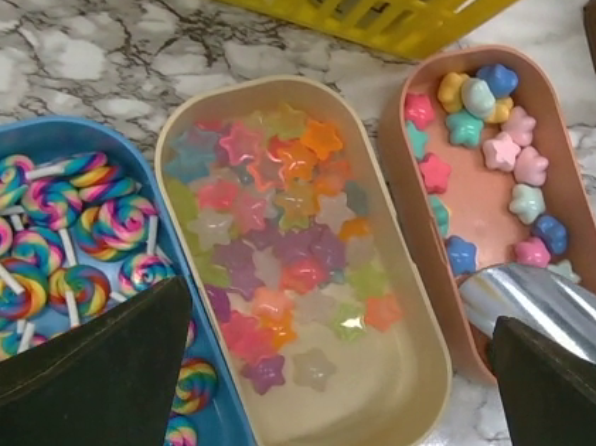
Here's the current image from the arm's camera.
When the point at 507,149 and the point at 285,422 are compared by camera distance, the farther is the point at 507,149.
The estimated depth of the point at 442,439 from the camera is 30 cm.
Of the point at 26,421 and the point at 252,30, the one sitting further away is the point at 252,30.
